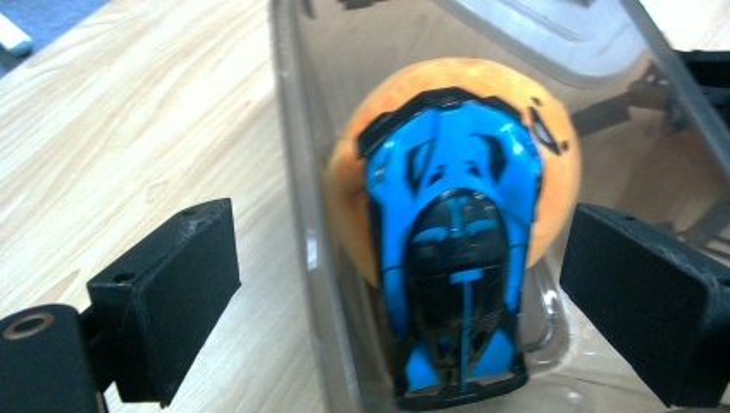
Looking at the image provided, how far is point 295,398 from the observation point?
0.746 feet

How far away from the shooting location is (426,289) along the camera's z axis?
13.7cm

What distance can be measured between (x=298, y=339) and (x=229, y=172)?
134 millimetres

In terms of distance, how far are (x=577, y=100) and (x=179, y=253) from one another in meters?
0.324

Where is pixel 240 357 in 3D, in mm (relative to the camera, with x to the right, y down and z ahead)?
(-79, 95, 237)

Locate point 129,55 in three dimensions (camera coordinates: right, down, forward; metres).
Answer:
(-0.210, -0.135, 0.331)

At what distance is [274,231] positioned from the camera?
0.874 ft

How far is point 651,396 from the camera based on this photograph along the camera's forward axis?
222 mm

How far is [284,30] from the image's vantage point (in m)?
0.166

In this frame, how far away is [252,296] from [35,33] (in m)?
1.499

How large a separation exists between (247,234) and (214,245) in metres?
0.190

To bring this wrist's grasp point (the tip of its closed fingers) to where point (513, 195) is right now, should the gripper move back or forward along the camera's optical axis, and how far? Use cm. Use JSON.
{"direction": "forward", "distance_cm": 2.2}

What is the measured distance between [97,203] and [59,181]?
0.040 meters

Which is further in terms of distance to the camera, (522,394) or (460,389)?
(522,394)

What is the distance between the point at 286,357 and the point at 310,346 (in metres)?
0.016

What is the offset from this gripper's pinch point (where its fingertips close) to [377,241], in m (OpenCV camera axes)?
(-0.005, 0.005, 0.025)

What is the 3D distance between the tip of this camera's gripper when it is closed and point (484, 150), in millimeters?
47

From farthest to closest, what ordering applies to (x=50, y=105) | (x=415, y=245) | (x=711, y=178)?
1. (x=50, y=105)
2. (x=711, y=178)
3. (x=415, y=245)

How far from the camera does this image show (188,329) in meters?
0.074

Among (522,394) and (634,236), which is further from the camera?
(522,394)

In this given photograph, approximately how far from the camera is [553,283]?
24.9 centimetres

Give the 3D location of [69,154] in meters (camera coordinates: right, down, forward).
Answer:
(-0.235, -0.042, 0.295)

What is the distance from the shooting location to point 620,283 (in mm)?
77

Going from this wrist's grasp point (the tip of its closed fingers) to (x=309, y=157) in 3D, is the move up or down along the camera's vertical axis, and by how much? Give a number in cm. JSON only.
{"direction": "up", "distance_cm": 2.7}

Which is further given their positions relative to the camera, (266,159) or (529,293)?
(266,159)

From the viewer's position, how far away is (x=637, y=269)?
0.238ft

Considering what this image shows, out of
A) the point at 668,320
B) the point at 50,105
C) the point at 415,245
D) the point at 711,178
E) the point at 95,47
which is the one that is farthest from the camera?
the point at 95,47
